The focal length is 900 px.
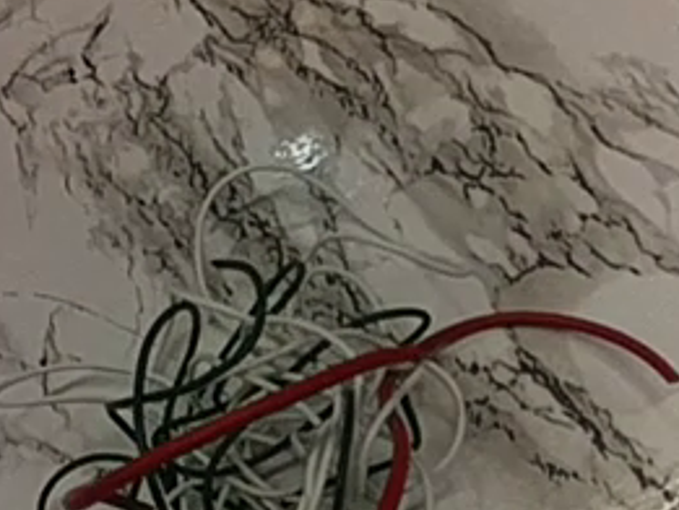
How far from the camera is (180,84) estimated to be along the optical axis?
276mm

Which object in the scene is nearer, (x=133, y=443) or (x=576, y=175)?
(x=133, y=443)

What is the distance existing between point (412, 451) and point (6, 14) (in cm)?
21.6

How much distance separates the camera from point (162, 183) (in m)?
0.258

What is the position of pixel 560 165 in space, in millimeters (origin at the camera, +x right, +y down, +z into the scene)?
(61, -26, 245)

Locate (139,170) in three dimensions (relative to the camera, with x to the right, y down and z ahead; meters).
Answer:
(-0.059, -0.026, 0.261)

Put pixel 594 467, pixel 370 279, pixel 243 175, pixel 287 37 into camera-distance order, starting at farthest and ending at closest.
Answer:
1. pixel 287 37
2. pixel 243 175
3. pixel 370 279
4. pixel 594 467

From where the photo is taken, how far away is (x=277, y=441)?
209 mm

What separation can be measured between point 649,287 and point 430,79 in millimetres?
90

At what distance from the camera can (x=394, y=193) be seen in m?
0.246

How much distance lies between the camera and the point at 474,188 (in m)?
0.244

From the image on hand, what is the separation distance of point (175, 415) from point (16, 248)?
7.7 cm

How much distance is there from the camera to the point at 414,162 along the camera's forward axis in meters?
0.250

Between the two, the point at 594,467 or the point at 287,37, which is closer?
the point at 594,467

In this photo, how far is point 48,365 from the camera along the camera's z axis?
0.755ft

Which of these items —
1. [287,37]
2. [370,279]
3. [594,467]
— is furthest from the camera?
[287,37]

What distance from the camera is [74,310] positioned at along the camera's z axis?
241 mm

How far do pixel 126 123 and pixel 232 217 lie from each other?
5.2 centimetres

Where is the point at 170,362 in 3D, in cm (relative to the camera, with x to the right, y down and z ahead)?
(-4.4, 2.8, 23.0)

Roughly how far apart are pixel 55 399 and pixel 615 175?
0.536 ft

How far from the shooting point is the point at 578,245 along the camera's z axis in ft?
0.760

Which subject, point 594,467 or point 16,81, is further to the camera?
point 16,81

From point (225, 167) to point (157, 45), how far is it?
2.28 inches
